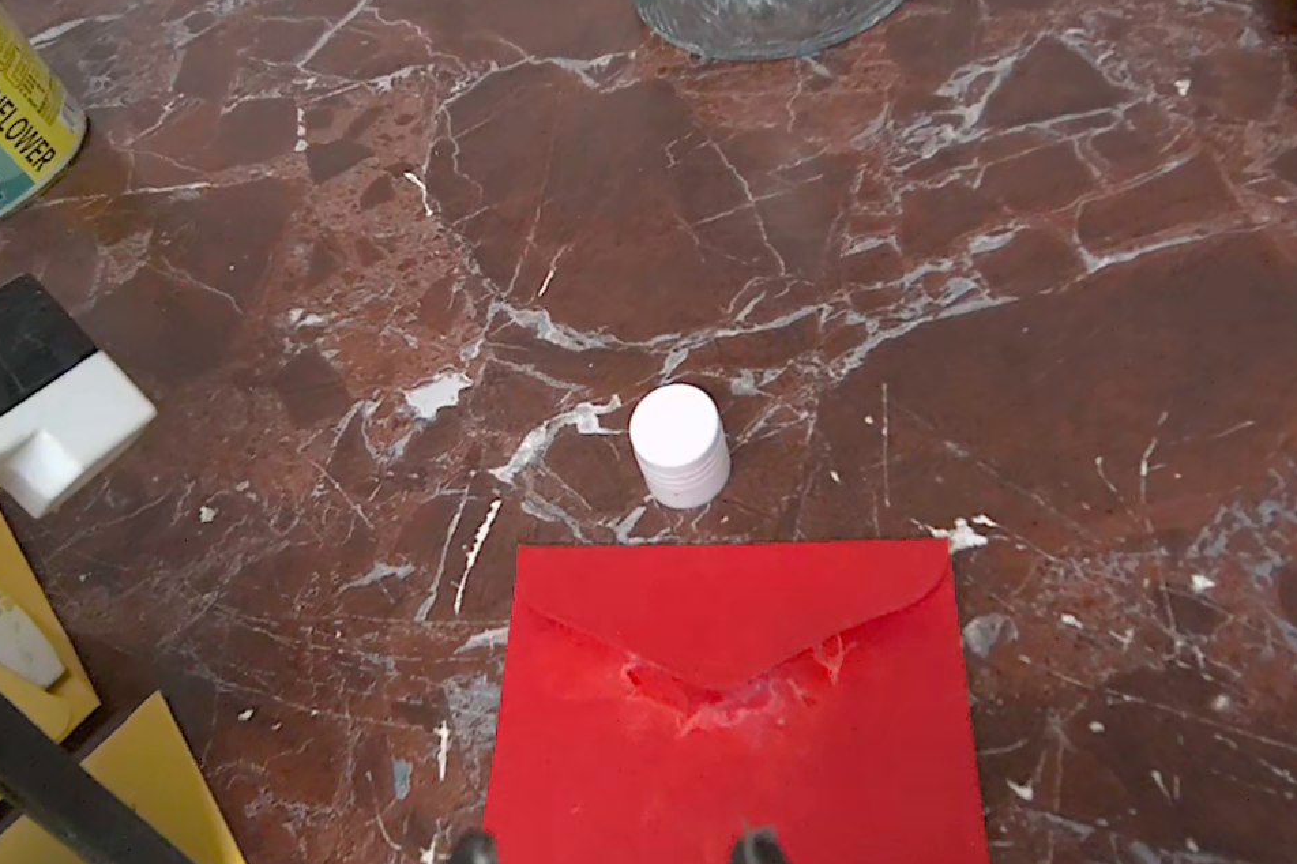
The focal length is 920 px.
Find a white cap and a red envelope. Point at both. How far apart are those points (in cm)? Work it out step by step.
White cap: pixel (680, 447), depth ≈ 23.5 cm
Red envelope: pixel (735, 691), depth ≈ 21.4 cm
Gap in the image plane ≈ 5.2 cm
Depth gap = 23.5 − 21.4 = 2.1 cm
Total distance = √(gap in the image plane² + depth gap²) = √(5.2² + 2.1²) = 5.6 cm
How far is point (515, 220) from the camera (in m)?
0.328
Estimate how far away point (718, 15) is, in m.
0.334
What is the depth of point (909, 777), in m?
0.197
